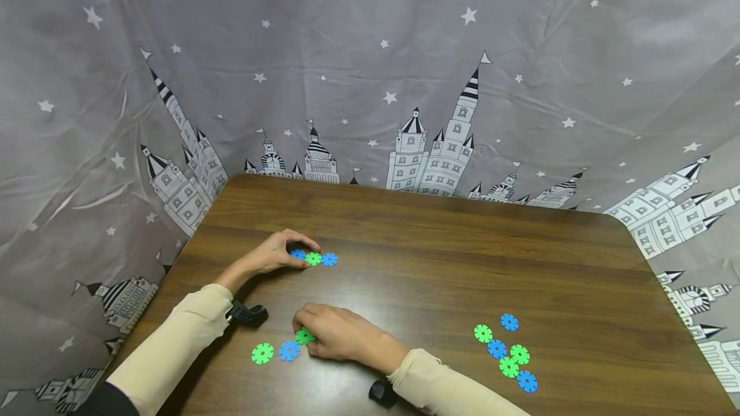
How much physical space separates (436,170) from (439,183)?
5.2 cm

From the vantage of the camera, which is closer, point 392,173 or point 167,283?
point 167,283

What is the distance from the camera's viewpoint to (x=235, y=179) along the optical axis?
0.679 m

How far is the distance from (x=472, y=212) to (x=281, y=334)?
1.671ft

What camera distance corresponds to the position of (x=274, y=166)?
0.689m

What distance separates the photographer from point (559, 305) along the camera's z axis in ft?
1.814

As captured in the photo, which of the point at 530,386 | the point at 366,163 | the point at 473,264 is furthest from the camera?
the point at 366,163

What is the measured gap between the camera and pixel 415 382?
340 mm

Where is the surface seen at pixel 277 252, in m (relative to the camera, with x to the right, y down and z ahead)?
(-0.183, 0.086, 0.488)

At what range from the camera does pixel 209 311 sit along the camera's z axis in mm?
384

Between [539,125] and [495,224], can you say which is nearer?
[539,125]

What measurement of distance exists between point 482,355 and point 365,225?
35.0 centimetres

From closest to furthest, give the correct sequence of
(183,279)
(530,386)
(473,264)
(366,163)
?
1. (530,386)
2. (183,279)
3. (473,264)
4. (366,163)

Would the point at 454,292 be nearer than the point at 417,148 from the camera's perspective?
Yes

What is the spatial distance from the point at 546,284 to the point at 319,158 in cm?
57.6

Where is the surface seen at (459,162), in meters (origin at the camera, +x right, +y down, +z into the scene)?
(0.182, -0.121, 0.657)

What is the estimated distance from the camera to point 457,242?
24.45 inches

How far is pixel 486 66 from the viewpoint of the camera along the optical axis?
19.12 inches

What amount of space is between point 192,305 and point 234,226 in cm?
23.9

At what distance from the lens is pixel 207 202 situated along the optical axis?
0.599m

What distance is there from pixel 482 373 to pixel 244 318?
0.396 meters

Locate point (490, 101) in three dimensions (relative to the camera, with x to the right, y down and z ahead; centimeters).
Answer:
(20.5, -22.4, 52.6)

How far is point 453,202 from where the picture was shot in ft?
2.344
